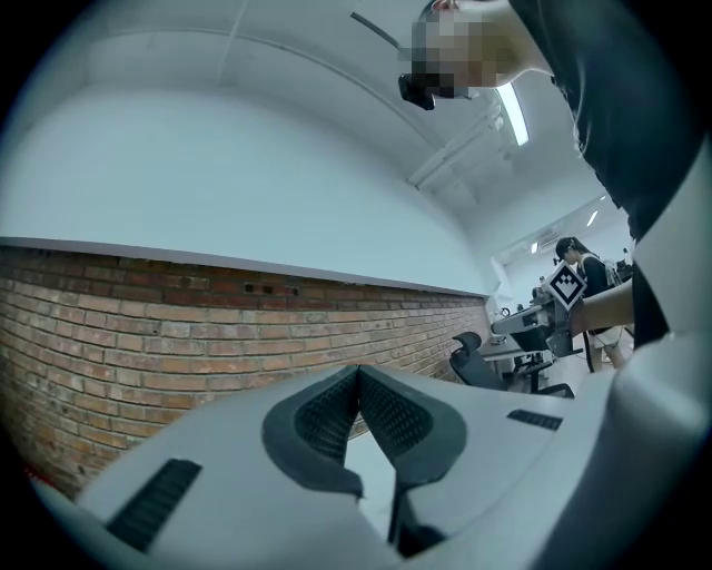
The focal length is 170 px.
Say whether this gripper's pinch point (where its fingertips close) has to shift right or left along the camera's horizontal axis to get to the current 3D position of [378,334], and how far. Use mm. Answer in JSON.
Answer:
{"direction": "right", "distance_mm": 112}

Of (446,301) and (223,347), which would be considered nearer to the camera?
(223,347)

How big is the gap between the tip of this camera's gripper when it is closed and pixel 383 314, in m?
0.869

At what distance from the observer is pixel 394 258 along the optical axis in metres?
0.986

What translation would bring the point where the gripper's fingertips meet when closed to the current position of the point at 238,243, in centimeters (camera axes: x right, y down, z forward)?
(-41.3, -19.8, 38.8)

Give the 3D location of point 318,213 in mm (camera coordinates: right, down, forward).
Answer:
(-183, -347, 759)

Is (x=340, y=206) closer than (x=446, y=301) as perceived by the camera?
Yes

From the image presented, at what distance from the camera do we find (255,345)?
1.781 ft

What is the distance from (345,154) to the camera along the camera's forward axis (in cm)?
113.3

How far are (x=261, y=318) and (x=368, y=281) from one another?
525 mm

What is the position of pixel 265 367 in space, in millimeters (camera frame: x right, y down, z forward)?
(-335, 303, 535)

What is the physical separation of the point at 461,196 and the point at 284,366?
3.120 meters

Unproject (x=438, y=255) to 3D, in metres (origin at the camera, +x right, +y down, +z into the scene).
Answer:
(0.744, -0.272, 1.422)

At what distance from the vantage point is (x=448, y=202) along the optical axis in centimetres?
237.8

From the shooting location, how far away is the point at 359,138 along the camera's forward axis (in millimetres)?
1447

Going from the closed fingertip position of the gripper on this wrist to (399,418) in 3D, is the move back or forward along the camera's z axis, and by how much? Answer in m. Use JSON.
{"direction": "back", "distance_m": 0.037}

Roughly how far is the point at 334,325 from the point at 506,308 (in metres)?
2.858

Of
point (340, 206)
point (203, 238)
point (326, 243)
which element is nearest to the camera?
point (203, 238)

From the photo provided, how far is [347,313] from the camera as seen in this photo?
0.826 metres

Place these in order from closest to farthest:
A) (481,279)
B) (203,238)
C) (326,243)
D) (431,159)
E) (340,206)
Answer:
(203,238) < (326,243) < (340,206) < (431,159) < (481,279)

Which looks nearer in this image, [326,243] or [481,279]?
[326,243]

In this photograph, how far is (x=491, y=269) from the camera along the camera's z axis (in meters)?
2.282

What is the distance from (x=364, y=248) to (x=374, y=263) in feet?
0.301

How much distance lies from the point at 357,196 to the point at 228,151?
2.504 ft

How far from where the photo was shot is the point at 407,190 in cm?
158.6

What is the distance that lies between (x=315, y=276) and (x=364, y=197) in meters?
0.684

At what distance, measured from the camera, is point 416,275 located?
107.1 cm
